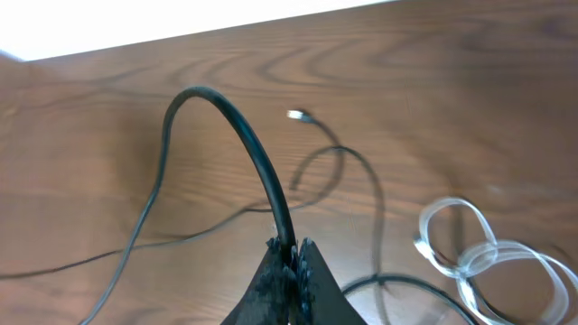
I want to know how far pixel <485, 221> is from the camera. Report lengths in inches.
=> 14.8 inches
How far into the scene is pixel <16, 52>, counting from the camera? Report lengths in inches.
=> 29.3 inches
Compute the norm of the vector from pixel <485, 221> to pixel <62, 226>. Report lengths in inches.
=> 30.8 inches
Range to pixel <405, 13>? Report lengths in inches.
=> 18.3 inches
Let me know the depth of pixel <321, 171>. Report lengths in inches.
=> 18.2 inches
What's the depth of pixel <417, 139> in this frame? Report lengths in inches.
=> 16.7 inches
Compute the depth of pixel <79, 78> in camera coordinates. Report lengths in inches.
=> 27.6 inches
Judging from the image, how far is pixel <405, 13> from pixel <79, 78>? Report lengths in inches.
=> 28.7 inches
